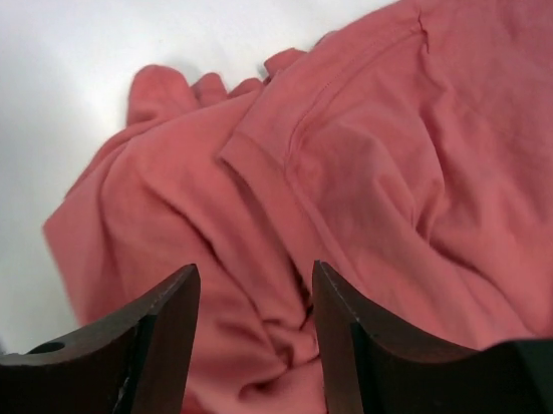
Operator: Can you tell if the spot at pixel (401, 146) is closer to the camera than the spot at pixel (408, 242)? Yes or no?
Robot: No.
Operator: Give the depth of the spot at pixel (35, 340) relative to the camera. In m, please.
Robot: 0.253 metres.
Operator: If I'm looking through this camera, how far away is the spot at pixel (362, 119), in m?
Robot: 0.221 metres.
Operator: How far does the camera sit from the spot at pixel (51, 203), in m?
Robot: 0.266 metres.
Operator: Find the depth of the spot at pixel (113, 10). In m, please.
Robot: 0.286 metres.
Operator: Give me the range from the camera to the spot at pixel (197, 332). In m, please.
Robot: 0.212 metres.
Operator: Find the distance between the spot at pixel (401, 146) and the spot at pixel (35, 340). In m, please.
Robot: 0.260 metres.
